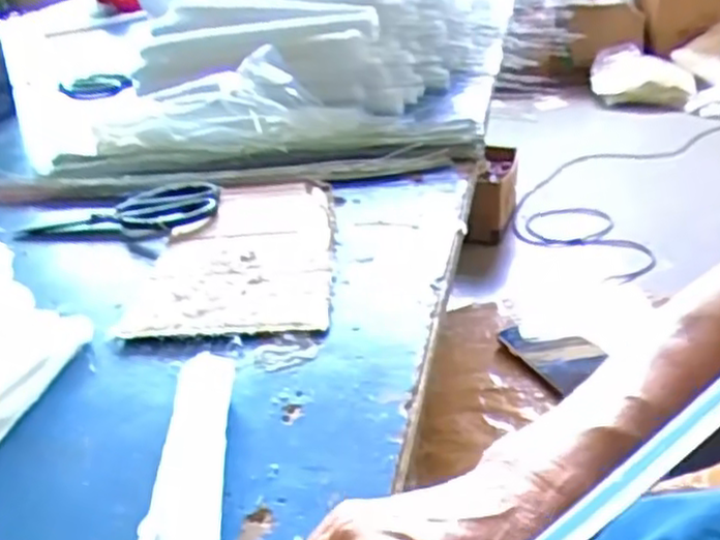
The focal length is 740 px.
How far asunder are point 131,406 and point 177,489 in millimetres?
107

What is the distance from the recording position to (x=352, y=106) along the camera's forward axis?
85.1 cm

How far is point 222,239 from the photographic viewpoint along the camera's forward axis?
62.1 cm

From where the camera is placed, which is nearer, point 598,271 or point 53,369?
point 53,369

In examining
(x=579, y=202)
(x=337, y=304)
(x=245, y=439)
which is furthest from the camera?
(x=579, y=202)

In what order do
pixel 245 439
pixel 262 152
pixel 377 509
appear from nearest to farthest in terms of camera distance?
1. pixel 377 509
2. pixel 245 439
3. pixel 262 152

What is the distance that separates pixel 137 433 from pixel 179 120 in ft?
1.566

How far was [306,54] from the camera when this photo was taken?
853mm

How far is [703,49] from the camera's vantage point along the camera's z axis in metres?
2.429

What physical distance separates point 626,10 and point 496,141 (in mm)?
924

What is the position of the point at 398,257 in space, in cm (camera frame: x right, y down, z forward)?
(3.1, -1.0, 59.0)

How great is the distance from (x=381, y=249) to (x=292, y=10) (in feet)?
1.518

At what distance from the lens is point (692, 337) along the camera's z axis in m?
0.317

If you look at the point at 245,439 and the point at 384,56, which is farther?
the point at 384,56

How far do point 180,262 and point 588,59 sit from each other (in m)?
2.393

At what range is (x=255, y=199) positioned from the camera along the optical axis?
686 millimetres

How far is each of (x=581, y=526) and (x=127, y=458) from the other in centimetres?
28.9

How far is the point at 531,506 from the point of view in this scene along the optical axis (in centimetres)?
24.7

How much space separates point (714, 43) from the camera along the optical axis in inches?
95.11

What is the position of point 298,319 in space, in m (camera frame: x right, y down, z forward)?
(-0.043, 0.034, 0.512)

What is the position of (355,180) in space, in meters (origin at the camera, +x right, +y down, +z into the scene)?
(-0.005, -0.089, 0.732)

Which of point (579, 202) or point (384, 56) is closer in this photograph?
point (384, 56)

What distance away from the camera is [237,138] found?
0.802 meters
